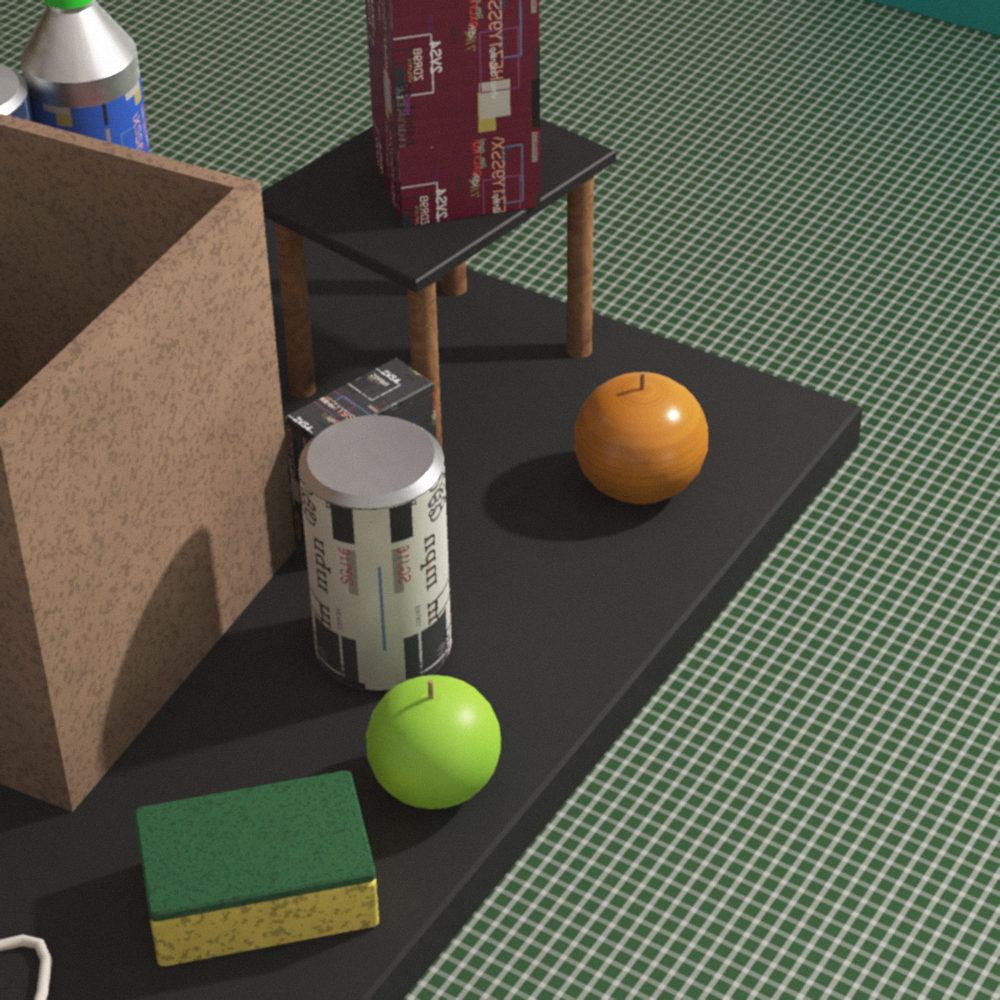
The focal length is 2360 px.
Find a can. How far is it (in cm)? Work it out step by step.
Position in the image: (376, 551)
Endpoints: (369, 415), (380, 690)
Size in the image = √((380 - 369)² + (690 - 415)²) = 275 px
Physical size ≈ 13.2 cm
Depth = focal length × physical size / size in the image = 2360 × 13.2 / 275 = 113.3 cm
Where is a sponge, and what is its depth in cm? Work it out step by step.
Position in the image: (256, 867)
Endpoints: (145, 887), (369, 847)
Size in the image = √((369 - 145)² + (887 - 847)²) = 228 px
Physical size ≈ 9.6 cm
Depth = focal length × physical size / size in the image = 2360 × 9.6 / 228 = 99.4 cm
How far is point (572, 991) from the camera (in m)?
2.041
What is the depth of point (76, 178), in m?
1.106
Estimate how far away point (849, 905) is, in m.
2.108
